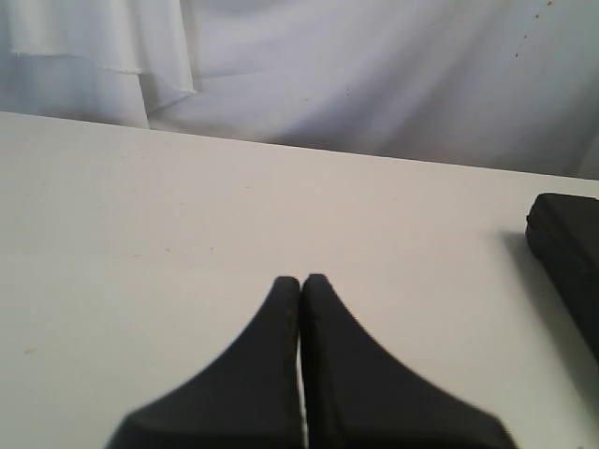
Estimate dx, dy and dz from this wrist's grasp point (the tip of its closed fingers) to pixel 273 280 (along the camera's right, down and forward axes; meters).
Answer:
(-0.024, 0.038, 0.303)

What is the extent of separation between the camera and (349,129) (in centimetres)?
86.0

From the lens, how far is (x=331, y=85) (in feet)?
2.677

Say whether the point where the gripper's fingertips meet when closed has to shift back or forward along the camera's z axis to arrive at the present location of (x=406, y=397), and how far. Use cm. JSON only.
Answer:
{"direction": "back", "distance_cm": 5.6}

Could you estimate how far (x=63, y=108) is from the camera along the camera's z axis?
2.694ft

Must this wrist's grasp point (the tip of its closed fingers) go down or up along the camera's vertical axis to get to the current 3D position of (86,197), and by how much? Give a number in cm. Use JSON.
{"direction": "up", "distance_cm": 3.9}

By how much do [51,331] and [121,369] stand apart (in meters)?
0.071

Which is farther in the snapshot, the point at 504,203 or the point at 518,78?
the point at 518,78

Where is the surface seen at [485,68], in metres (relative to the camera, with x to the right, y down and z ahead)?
(0.323, -0.232, 0.800)

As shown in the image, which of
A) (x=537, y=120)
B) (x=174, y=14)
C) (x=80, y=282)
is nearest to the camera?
(x=80, y=282)

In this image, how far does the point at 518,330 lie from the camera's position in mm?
393

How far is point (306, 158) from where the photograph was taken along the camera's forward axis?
0.666 meters

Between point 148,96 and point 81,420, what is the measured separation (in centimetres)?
65.9

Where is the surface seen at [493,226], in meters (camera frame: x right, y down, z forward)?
(0.227, 0.027, 0.538)

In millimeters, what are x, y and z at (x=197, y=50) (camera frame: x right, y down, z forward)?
(-176, -269, 815)

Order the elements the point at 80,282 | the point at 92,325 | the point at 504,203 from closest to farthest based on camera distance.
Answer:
1. the point at 92,325
2. the point at 80,282
3. the point at 504,203

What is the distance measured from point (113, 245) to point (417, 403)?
438 mm

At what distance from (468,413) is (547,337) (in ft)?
1.278

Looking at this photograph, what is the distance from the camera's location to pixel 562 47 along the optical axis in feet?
2.547

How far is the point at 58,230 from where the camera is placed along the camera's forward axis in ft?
1.533

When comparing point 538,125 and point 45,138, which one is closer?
point 45,138

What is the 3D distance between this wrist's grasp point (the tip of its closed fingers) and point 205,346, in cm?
25.6

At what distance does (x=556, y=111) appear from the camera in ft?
2.710

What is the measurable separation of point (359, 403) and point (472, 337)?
35.9cm

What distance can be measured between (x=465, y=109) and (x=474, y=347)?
56.9cm

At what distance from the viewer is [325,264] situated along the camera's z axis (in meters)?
0.450

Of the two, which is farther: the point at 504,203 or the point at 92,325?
the point at 504,203
